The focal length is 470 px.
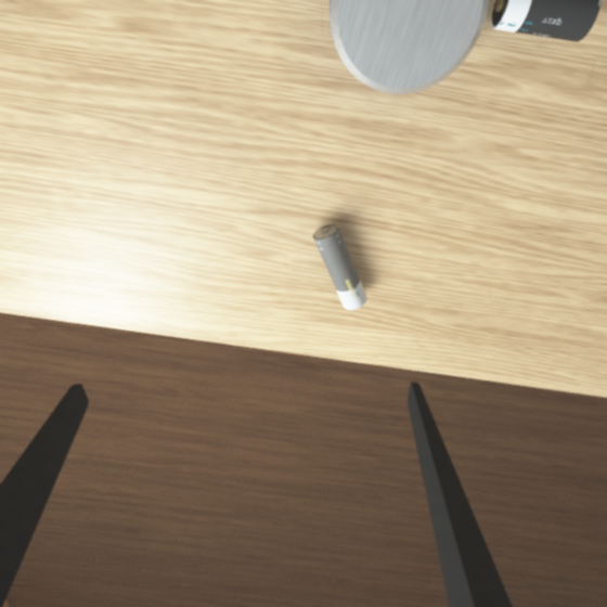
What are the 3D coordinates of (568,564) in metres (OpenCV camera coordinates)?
(1.132, 1.113, 2.015)

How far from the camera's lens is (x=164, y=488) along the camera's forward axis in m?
1.812

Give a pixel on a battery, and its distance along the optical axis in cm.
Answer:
(340, 266), 36.3 cm

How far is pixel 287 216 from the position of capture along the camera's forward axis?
36.3 centimetres

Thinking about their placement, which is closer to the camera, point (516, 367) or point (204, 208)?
point (204, 208)

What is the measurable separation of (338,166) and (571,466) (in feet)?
5.619

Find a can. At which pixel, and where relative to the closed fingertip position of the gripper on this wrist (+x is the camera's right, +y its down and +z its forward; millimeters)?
(404,39), offset (72, -171, 126)

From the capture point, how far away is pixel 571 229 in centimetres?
35.9

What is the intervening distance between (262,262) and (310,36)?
6.59 inches

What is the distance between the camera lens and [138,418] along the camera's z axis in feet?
5.193

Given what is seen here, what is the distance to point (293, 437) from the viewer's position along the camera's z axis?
1605 millimetres

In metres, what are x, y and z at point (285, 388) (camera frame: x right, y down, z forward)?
(-0.056, 0.265, 1.470)

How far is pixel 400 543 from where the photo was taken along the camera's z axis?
197.5 cm

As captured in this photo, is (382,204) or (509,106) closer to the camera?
(509,106)

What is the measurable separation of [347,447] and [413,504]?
427 millimetres

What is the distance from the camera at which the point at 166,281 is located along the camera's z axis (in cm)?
40.3

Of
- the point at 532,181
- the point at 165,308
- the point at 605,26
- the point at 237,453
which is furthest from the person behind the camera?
the point at 237,453

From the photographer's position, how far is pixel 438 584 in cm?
217.0

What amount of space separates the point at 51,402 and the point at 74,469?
1.202 feet
